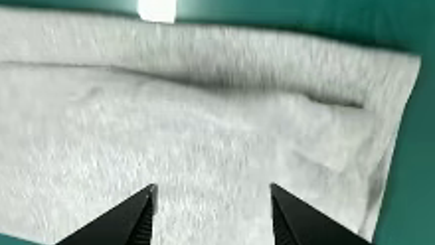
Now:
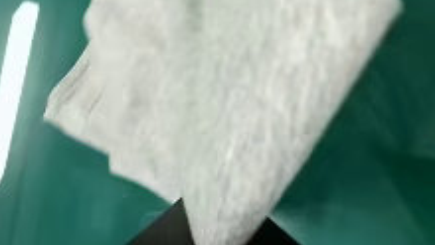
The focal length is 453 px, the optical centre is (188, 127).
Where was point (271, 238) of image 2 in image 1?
on the gripper
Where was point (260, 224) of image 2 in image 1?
on the gripper
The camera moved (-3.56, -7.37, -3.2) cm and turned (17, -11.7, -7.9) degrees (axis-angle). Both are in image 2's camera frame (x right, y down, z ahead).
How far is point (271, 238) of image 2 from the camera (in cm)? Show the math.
Match in image 1: it moves with the camera, so can't triangulate
Depth ≈ 11.8 cm
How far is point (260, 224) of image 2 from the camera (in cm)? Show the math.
Match in image 1: it moves with the camera, so can't triangulate
Depth ≈ 12.8 cm
